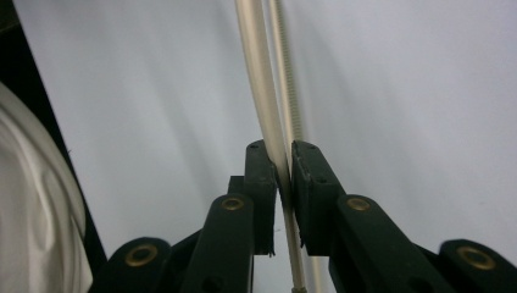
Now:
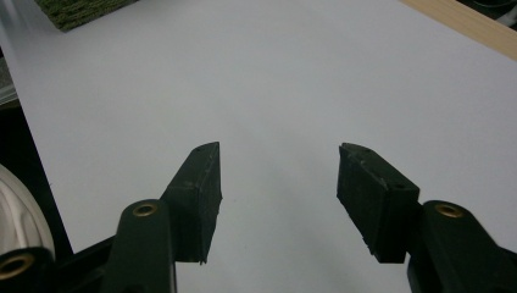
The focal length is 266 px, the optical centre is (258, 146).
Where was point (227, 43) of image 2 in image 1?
out of view
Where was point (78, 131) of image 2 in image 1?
[97, 75]
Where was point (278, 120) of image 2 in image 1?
[381, 107]
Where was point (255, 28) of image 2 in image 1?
out of view
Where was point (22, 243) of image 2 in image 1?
[47, 207]
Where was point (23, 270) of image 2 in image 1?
on the gripper
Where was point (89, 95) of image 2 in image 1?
[108, 17]
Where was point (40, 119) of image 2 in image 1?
[45, 46]
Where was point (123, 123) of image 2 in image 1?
[157, 74]
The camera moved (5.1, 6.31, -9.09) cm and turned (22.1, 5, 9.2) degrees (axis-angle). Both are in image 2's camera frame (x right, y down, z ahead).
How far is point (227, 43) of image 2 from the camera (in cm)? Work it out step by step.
Match in image 1: out of view, so can't triangulate
Estimated depth ≈ 35.4 cm
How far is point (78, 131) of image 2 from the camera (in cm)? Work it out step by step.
Match in image 1: (97, 75)
Lens distortion: small
Corrected for the turn = (97, 75) rotated by (-22.1, -5, -9.2) degrees = (64, 208)
Disparity in y = 208 - 131 = 77 px
Pixels from centre = 208 - 146 = 62 px
Depth = (focal length · move down - pixels from centre · move ahead) / disparity = (266 · 6.31 - 62 · (-9.09)) / 77 = (1678.46 - (-563.58)) / 77 = 2242.04 / 77 = 29.1 cm
